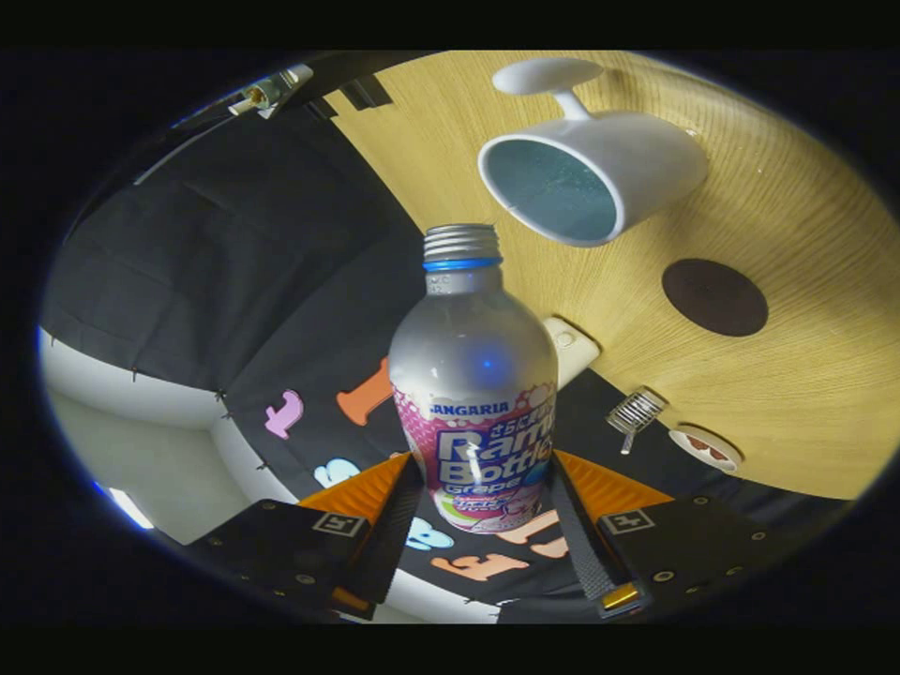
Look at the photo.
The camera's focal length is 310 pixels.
(1) From the camera's view, which side of the bottle at (x=472, y=359) faces away from the white cup, left or right, so a sideways reach there won't hit the white cup?
Solution: left
(2) Which side edge, left or right, could the white cup reach only after the longer sideways trip?
Solution: left
(3) Which half of the picture would contain the part of the dark round coaster at (x=714, y=296), right or left, after a flip that keeps the top and bottom edges where they are?
Solution: left
